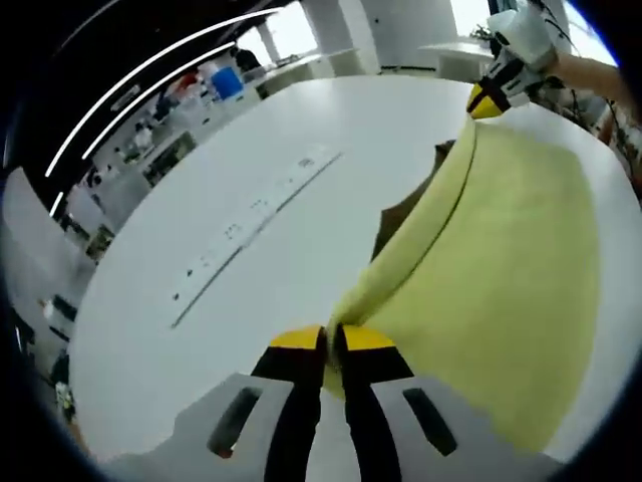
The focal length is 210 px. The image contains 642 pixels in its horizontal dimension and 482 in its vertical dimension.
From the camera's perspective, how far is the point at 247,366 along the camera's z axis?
13.0 cm

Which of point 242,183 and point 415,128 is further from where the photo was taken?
point 242,183

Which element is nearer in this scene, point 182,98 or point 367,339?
point 367,339

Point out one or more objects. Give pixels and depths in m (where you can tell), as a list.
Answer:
- yellow garment [502,271]: 0.109 m
- white table [201,301]: 0.179 m
- bare forearm [592,72]

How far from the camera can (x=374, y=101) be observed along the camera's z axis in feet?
1.166

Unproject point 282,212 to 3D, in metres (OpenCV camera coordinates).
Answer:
(-0.049, -0.025, 0.220)

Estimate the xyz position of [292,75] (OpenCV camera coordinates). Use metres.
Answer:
(-0.488, -2.118, 2.205)

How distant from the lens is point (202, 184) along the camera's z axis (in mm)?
352

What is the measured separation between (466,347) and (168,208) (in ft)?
1.687

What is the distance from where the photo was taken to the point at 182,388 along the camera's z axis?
0.406ft

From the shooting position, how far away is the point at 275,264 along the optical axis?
18.1 cm

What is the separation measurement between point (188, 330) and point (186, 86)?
6.636m

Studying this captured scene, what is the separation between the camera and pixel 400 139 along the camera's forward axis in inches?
9.69

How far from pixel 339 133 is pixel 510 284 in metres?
0.293

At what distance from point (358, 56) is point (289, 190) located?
3.948 m

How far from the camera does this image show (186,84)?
368.3cm

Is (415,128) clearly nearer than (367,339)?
No

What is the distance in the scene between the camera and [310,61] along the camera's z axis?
6.440 feet
